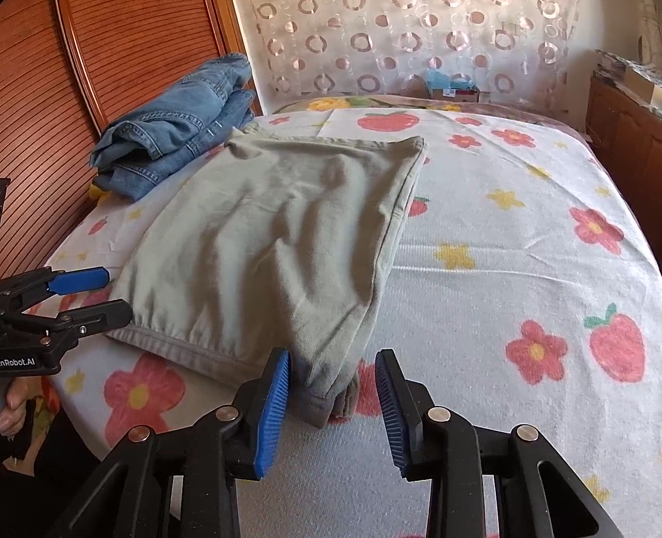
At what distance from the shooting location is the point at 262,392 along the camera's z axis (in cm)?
8.5

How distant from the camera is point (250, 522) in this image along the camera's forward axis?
9.2 cm

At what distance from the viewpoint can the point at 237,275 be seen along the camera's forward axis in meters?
0.170

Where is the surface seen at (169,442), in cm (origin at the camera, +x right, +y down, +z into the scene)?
(-4.5, 4.8, 6.5)

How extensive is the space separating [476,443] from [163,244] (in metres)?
0.222

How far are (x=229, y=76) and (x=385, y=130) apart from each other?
258 mm

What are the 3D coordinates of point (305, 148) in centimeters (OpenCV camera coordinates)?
(-2.4, -11.8, 28.0)

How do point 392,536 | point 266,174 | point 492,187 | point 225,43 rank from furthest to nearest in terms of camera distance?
point 225,43
point 266,174
point 492,187
point 392,536

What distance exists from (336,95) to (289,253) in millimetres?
2172

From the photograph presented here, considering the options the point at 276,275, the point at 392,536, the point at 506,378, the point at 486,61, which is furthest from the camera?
the point at 486,61

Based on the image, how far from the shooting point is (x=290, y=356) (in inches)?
4.84

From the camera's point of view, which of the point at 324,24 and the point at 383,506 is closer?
the point at 383,506

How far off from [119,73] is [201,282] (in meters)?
0.995

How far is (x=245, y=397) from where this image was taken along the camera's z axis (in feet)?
0.276

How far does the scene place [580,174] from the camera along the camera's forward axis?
8.85 inches

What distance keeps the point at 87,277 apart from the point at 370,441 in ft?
0.790

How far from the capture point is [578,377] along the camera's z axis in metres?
0.105

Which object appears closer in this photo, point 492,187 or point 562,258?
point 562,258

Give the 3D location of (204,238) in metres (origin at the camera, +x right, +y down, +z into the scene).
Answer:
(-0.090, -0.022, 0.202)

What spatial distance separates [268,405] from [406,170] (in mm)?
199

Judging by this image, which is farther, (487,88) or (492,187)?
(487,88)

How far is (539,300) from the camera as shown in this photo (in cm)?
14.1

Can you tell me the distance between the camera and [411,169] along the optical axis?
0.733ft
